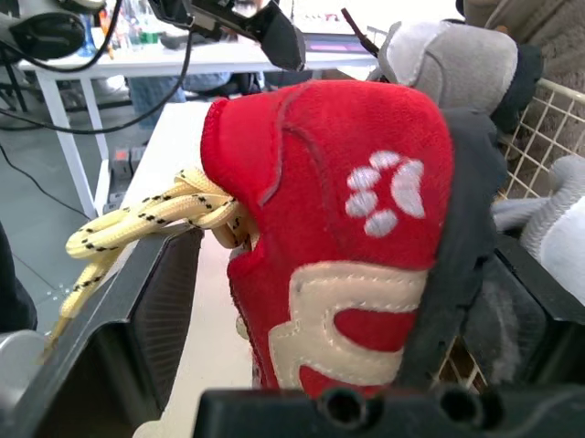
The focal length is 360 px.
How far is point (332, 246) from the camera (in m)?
0.069
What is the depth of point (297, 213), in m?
0.070
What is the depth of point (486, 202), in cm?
7.2
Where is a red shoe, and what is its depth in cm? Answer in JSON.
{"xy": [338, 166], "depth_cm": 6.8}
